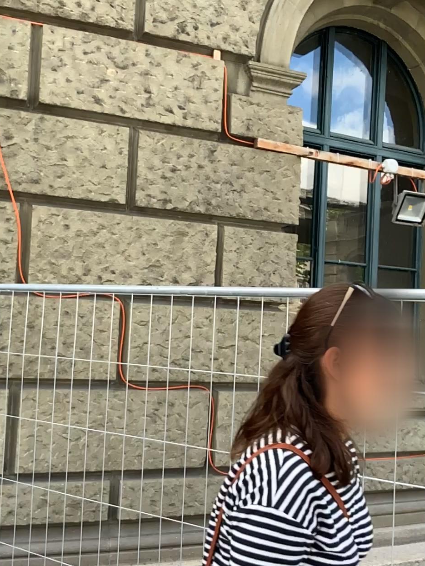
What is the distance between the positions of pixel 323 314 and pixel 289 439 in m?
0.23

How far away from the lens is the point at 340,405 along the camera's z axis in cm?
131

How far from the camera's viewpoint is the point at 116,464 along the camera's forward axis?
13.6 ft

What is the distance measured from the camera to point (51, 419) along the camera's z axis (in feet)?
13.2

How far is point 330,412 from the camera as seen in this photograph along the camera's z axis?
51.5 inches

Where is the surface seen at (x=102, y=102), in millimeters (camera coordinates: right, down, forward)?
(-629, -1032, 4208)

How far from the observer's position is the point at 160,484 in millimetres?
4167

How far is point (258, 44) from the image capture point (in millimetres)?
4607

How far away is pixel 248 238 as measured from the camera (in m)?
4.55

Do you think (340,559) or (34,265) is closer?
(340,559)

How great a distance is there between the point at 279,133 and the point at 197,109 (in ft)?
1.85

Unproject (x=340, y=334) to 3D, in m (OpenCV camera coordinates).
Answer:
(0.23, 0.09, 1.30)

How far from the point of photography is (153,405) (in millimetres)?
4183

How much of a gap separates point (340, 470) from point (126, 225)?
3.08 metres

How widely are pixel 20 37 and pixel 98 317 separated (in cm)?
160

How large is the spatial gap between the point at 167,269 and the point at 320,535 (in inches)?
122

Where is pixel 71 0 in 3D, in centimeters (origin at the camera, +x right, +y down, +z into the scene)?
(-80, -160, 418)

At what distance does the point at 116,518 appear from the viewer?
13.4 feet

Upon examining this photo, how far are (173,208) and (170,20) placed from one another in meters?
1.12
